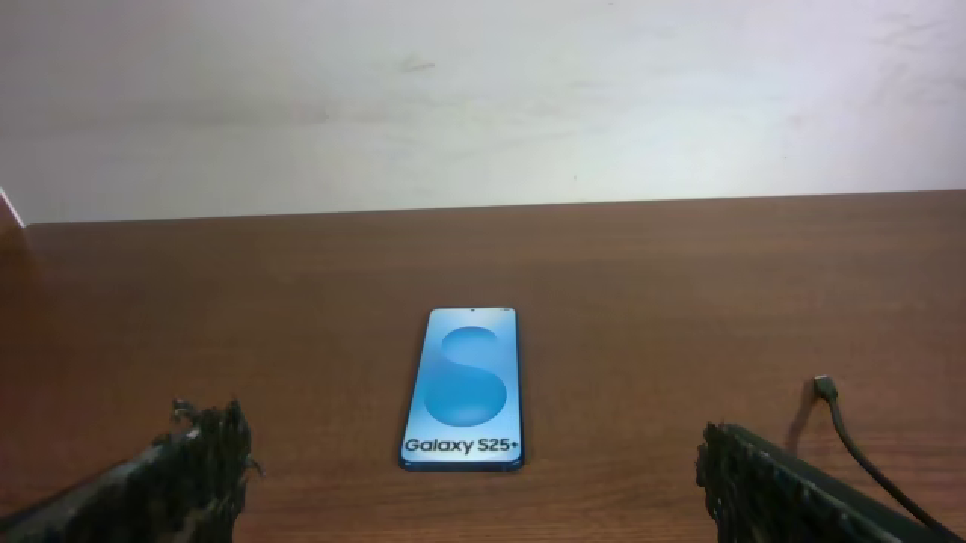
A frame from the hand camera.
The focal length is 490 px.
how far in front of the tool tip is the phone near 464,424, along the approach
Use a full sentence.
Measured along the approach axis, the fingertips are short of the phone near 464,424 by 17.1cm.

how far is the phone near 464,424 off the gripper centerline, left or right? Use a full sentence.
The lateral offset of the phone near 464,424 from the gripper fingertips is 1.2cm to the left.

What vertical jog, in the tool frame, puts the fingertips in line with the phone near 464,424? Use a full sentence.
The up/down move of the end effector in its own frame that lines it up with the phone near 464,424 is 15.5cm down.

